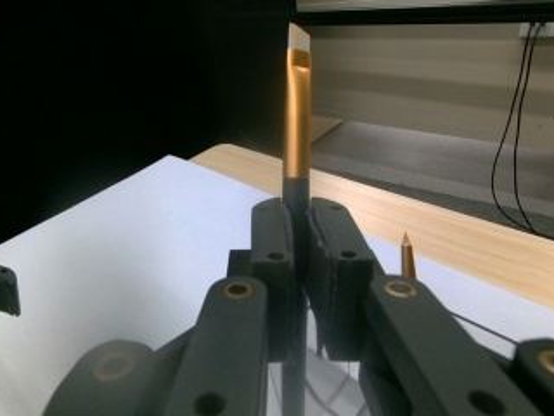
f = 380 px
Of the spot at [127, 274] and the dark brush located at [295, 130], which has the smaller depth?
dark brush located at [295, 130]
How far apart are the spot at [419, 71] and the spot at [127, 274] in real space, point to point in cm? Roughly is fine. Leave out the unit.
130
From the camera's point of view, is the spot at [419, 71] more than 61 cm away? Reply YES or NO.
YES.
How far off is the dark brush located at [295, 130] from the spot at [331, 96] in cm? Roughly is fine. Leave out the unit.
165
If I'm looking through this camera, how far away is the spot at [508, 174] in cm? Roughly is fine. Leave out the unit.
153
From where this photo was taken, how far away is the spot at [476, 267] in cm? Roughly is fine. Leave out the unit.
34
Estimate the camera's range to the spot at [203, 207]. I need it in cm. Roughly is fine. Leave out the unit.
44
